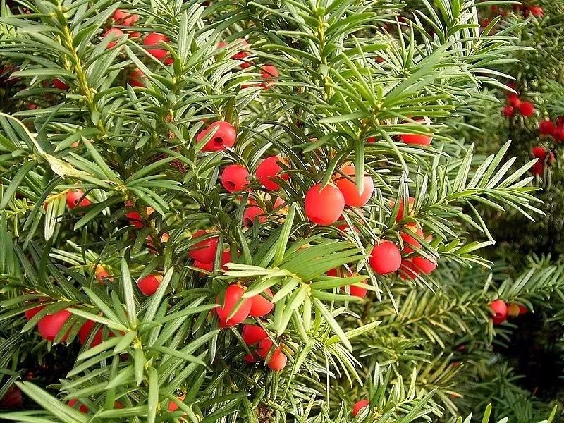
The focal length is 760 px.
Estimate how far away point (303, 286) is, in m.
0.191
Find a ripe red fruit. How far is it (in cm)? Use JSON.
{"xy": [324, 204], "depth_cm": 20.8}
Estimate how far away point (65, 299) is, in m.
0.227
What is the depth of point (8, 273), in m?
0.221
